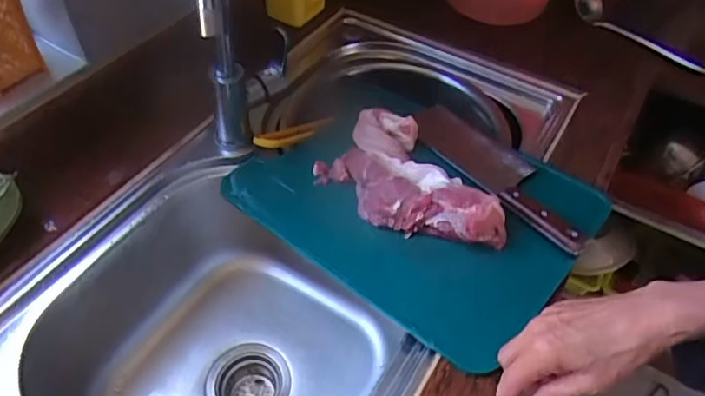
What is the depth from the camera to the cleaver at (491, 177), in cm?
65.9
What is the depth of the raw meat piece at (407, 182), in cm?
62.8
